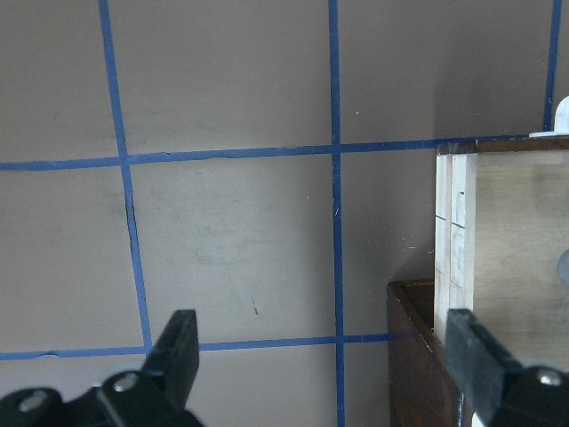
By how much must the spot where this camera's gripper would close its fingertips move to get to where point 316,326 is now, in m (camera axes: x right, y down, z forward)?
(0.019, 0.103, 0.357)

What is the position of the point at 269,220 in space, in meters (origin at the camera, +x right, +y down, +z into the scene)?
(-0.026, 0.009, 0.486)

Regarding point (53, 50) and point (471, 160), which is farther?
point (53, 50)

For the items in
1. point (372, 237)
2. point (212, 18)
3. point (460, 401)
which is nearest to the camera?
point (460, 401)

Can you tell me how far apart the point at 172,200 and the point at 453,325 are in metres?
0.40

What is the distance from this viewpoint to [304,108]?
1.509 ft

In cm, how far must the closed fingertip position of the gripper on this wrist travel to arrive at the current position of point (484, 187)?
26.7

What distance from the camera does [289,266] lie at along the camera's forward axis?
0.50 m

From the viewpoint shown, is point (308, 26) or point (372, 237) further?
point (372, 237)

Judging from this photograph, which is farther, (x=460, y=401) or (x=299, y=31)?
(x=299, y=31)

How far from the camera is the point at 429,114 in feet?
1.52

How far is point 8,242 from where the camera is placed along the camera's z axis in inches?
19.05

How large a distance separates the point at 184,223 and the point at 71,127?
16.1 cm

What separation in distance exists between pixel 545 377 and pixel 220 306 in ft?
1.45

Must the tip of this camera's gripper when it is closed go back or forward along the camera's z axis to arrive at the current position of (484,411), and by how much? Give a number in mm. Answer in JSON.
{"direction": "back", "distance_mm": 52}

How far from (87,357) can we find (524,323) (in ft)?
1.62

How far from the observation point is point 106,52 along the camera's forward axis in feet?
1.45

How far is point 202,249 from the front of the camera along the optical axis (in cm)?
49.2

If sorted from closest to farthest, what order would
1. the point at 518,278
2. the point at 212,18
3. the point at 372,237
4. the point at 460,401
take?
the point at 460,401 → the point at 518,278 → the point at 212,18 → the point at 372,237

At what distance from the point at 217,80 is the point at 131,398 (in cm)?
40.6

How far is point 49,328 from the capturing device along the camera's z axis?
508mm

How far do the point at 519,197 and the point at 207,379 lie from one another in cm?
41.4

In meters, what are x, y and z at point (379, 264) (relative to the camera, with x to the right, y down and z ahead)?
(0.105, 0.063, 0.500)

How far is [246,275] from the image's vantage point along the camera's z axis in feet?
1.64

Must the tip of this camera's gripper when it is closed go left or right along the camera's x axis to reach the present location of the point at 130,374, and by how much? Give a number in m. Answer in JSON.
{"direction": "left", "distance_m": 0.051}

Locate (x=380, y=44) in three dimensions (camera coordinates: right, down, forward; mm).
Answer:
(95, -182, 448)

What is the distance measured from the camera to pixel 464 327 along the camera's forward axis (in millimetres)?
127
